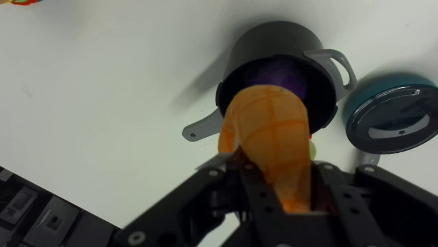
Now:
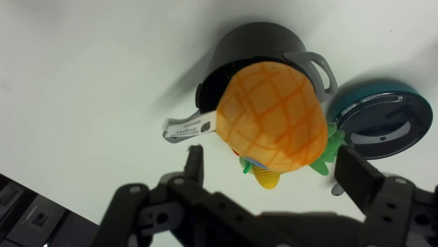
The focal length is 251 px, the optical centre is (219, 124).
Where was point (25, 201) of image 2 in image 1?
[39, 205]
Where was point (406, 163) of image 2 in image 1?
[423, 157]
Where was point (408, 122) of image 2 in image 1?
[426, 115]
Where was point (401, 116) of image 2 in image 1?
[417, 110]
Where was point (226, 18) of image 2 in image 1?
[243, 18]
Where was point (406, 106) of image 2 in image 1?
[423, 99]
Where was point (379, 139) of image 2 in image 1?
[398, 133]
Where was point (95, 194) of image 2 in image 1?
[113, 195]
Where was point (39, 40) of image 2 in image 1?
[62, 46]
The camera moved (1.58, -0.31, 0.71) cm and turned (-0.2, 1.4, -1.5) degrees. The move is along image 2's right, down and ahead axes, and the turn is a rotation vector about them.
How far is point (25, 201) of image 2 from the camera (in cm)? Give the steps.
Match in image 1: (39, 205)
Lens distortion: small
Without the rotation = (39, 205) rotated by (0.2, -1.4, 1.5) degrees = (28, 201)
Parallax in x = 28 - 25 = 3 px, too small to triangulate
Estimated depth: about 153.8 cm
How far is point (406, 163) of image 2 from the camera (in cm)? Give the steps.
Match in image 1: (423, 157)
Lens distortion: small
Without the rotation = (423, 157) rotated by (0.2, -1.4, 1.5) degrees = (412, 161)
Parallax in x = 412 - 406 = 6 px, too small to triangulate
Estimated depth: about 40.1 cm
